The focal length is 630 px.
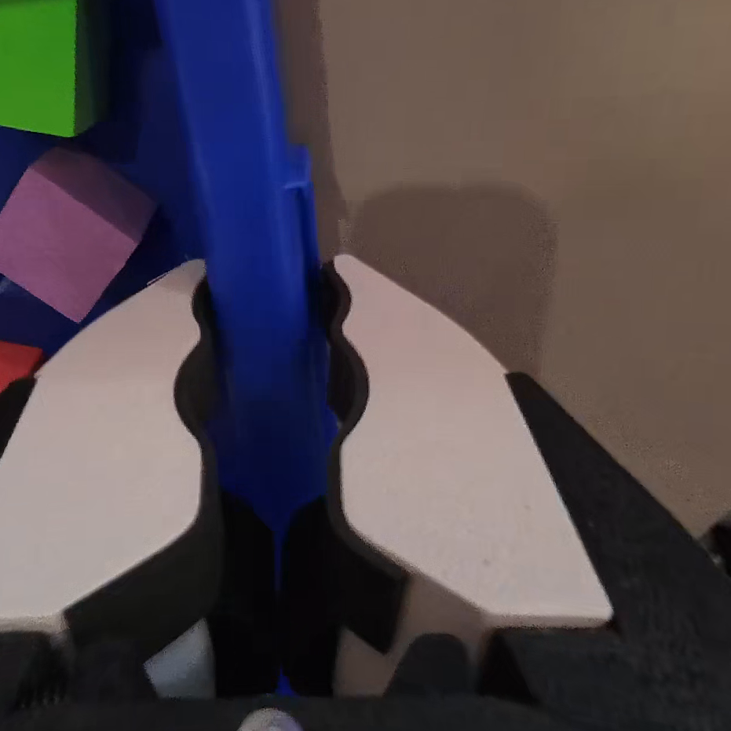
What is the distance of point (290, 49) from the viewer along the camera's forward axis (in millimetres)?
130

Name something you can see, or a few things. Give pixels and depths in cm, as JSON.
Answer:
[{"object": "blue plastic bin", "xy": [232, 18], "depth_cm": 8.2}]

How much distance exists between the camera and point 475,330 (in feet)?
0.565

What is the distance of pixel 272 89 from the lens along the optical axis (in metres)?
0.089

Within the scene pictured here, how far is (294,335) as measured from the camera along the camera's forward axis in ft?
0.368

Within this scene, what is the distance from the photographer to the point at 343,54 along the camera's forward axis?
13.2 centimetres

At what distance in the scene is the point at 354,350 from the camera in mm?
100

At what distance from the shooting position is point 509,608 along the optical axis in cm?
6.8

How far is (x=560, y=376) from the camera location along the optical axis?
18.2 centimetres
